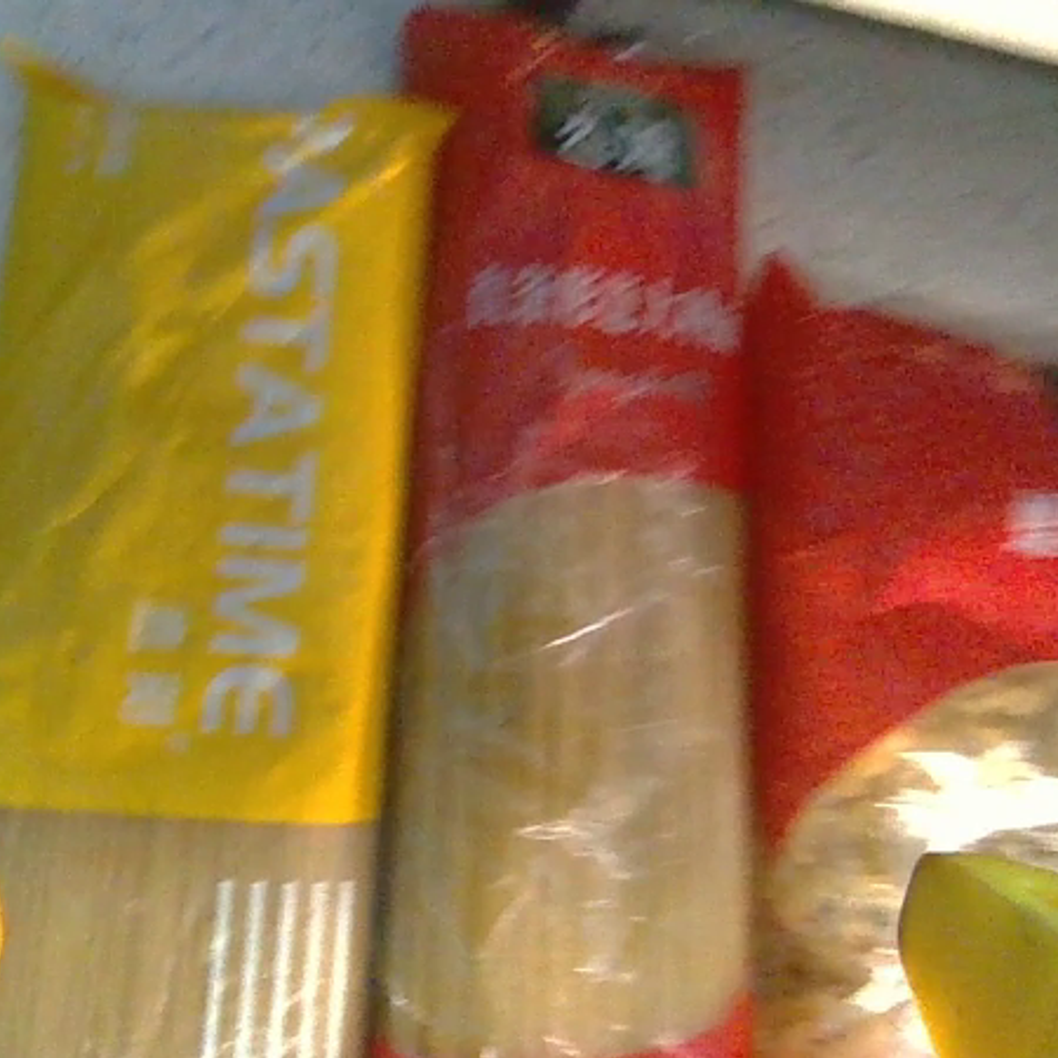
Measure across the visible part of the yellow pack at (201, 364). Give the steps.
Physical span ≈ 13.7 cm
Endpoints: (152, 814), (230, 110)
Span in the image = sqrt((230 - 152)^2 + (814 - 110)^2) = 708 px
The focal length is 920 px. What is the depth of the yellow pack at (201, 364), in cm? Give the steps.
Distance from the camera = focal length * physical span / span in the image = 920 * 13.7 / 708 = 17.8 cm
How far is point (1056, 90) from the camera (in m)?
0.26
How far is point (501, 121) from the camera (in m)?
0.19
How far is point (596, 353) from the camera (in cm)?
18.3
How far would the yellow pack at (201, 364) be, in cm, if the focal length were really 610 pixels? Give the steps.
Distance from the camera = focal length * physical span / span in the image = 610 * 13.7 / 708 = 11.8 cm
